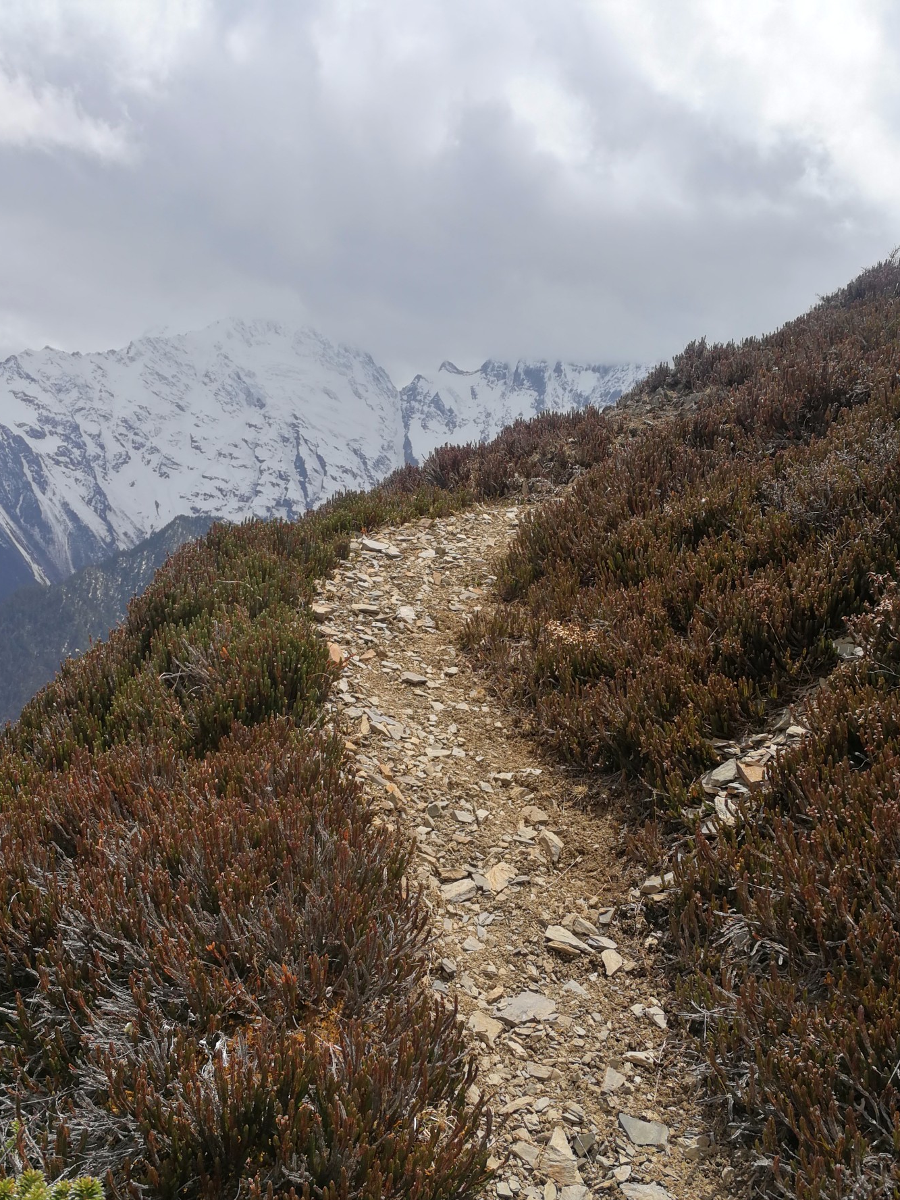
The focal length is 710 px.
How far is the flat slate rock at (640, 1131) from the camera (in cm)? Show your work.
Edges: (618, 1122), (668, 1136)
Real span ≈ 22.4 cm
Span in the image = √((668 - 618)² + (1136 - 1122)²) = 52 px
Depth = focal length × real span / span in the image = 710 × 22.4 / 52 = 305.8 cm
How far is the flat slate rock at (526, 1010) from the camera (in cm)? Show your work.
Edges: (497, 1013), (555, 1003)
Real span ≈ 31.0 cm
Span in the image = √((555 - 497)² + (1013 - 1003)²) = 59 px
Depth = focal length × real span / span in the image = 710 × 31.0 / 59 = 373.1 cm
